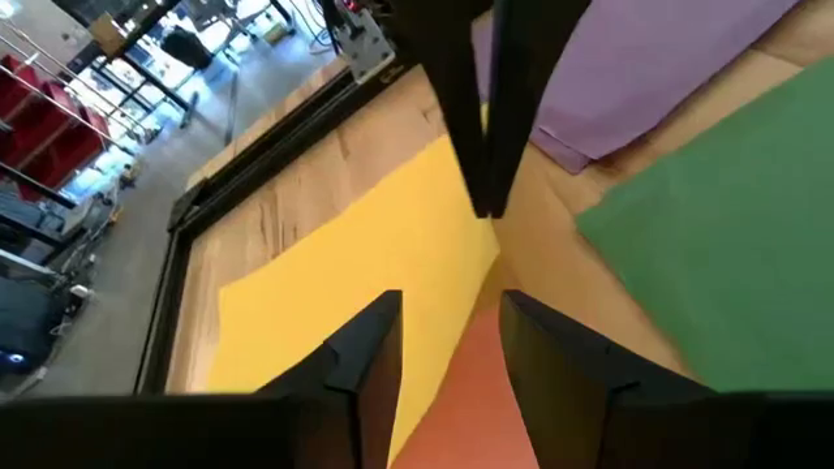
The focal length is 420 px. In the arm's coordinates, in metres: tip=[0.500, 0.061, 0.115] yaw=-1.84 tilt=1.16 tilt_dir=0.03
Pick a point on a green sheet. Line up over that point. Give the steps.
Green sheet: pixel (710, 232)
Spot straight below the gripper: (590, 426)
Offset right in the image: about 0.076 m
Offset up in the image: about 0.072 m
Image right, in the arm's axes = (cos(yaw), sin(yaw)) = (cos(-1.84), sin(-1.84)) = (-0.266, -0.964)
Image up, in the arm's axes = (-sin(yaw), cos(yaw)) = (0.964, -0.266)
Move = offset right * image right + offset up * image up = 0.076 * (-0.266, -0.964) + 0.072 * (0.964, -0.266) = (0.049, -0.092) m
Target = tip + move = (0.500, 0.061) + (0.049, -0.092) = (0.549, -0.031) m
Length of the move = sqrt(0.049^2 + (-0.092)^2) = 0.104 m
Already lined up (within 0.02 m)? 0.104 >= 0.02, so no
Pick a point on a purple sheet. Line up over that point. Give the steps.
Purple sheet: pixel (649, 46)
Spot straight below the gripper: (590, 426)
Offset right in the image: about 0.099 m
Offset up in the image: about 0.215 m
Image right, in the arm's axes = (cos(yaw), sin(yaw)) = (cos(-1.84), sin(-1.84)) = (-0.266, -0.964)
Image up, in the arm's axes = (-sin(yaw), cos(yaw)) = (0.964, -0.266)
Move = offset right * image right + offset up * image up = 0.099 * (-0.266, -0.964) + 0.215 * (0.964, -0.266) = (0.181, -0.153) m
Target = tip + move = (0.500, 0.061) + (0.181, -0.153) = (0.681, -0.092) m
Length of the move = sqrt(0.181^2 + (-0.153)^2) = 0.237 m
Already lined up (within 0.02 m)? 0.237 >= 0.02, so no
